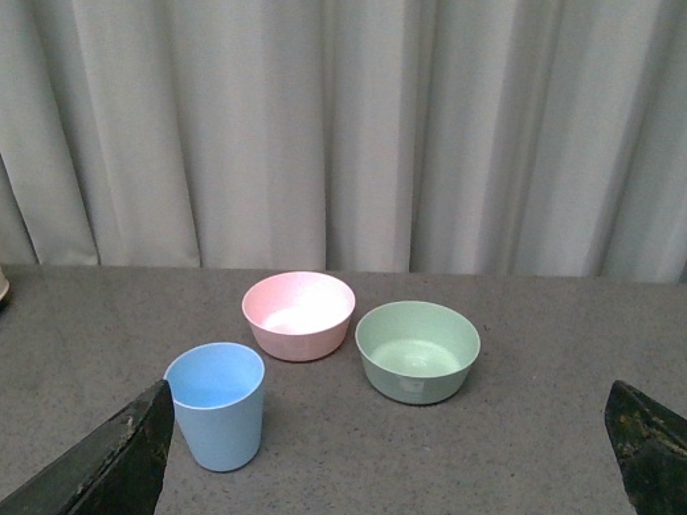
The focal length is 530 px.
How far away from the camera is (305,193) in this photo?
65.3 centimetres

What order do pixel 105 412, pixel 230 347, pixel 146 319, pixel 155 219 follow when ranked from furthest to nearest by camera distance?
pixel 155 219, pixel 146 319, pixel 105 412, pixel 230 347

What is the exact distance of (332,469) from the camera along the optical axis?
0.421m

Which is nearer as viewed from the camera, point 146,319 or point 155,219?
point 146,319

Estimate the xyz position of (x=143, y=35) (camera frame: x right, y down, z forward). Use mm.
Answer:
(-211, -235, 558)

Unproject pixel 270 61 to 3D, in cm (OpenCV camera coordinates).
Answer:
(-7.8, -21.0, 57.0)

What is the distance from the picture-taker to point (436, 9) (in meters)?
0.595

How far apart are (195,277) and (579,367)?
0.471m

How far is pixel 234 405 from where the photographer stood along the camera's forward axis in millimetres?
376

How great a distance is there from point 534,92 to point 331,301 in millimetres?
348

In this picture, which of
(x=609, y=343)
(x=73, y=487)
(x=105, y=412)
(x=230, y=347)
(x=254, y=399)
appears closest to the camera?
(x=73, y=487)

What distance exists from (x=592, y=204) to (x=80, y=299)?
648mm

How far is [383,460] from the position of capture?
1.411 feet

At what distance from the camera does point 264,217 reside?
67.2 cm

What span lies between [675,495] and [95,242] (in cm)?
75.3

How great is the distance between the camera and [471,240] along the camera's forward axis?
69.6 centimetres

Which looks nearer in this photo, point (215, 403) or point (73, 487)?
point (73, 487)

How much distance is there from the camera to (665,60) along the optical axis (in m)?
0.606

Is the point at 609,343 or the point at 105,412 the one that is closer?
the point at 105,412

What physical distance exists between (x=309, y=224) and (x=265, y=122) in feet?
0.459

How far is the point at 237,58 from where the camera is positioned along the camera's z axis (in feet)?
1.889

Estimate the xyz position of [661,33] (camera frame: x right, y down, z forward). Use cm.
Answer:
(34.2, -24.1, 57.6)

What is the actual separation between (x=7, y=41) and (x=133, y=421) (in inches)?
24.89
